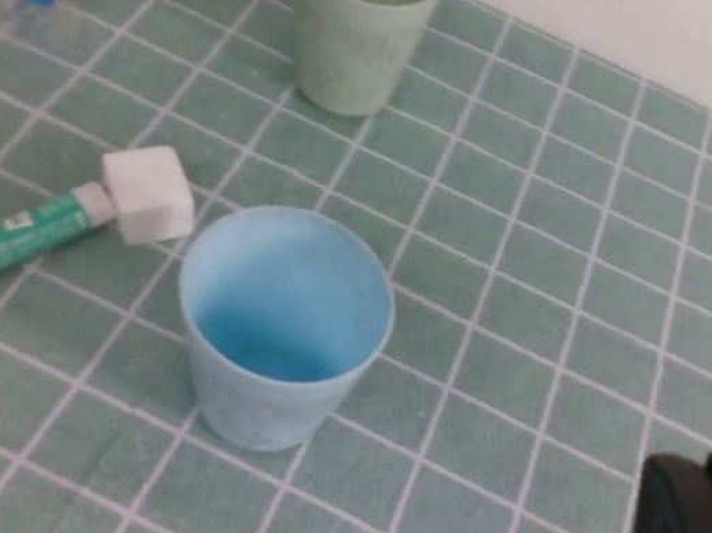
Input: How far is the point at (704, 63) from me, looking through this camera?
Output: I'd estimate 56.6 cm.
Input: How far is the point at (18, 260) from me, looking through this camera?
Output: I'd estimate 37.4 cm.
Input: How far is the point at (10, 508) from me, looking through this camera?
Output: I'd estimate 32.1 cm.
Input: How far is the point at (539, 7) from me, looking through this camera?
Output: I'd estimate 57.9 cm.
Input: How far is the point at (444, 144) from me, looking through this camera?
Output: I'd estimate 49.7 cm.
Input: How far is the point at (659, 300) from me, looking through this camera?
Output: I'd estimate 46.8 cm.
